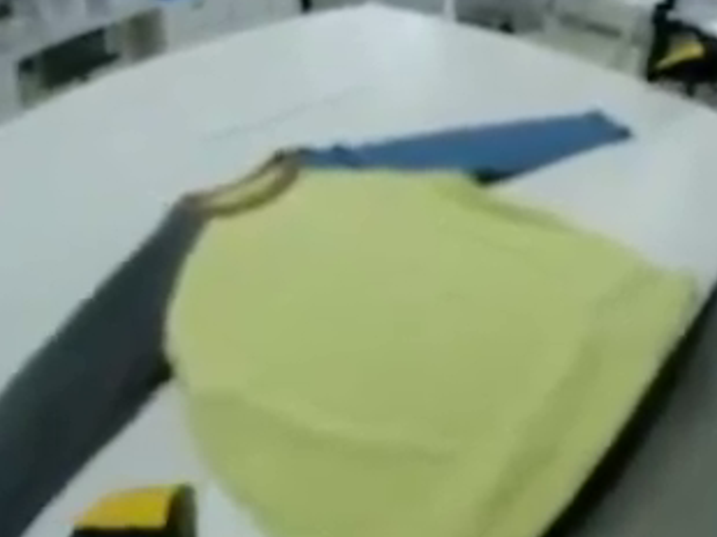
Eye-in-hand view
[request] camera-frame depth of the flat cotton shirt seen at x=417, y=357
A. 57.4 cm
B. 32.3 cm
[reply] B
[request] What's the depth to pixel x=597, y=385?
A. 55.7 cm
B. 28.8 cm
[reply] B
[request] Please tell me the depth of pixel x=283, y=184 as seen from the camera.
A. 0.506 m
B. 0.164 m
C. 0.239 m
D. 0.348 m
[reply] A
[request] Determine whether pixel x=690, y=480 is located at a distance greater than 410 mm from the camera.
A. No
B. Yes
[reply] A
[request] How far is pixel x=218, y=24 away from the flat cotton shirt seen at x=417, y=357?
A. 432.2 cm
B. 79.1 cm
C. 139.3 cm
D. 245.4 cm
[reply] D
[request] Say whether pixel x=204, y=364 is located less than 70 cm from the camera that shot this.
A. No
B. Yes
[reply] B
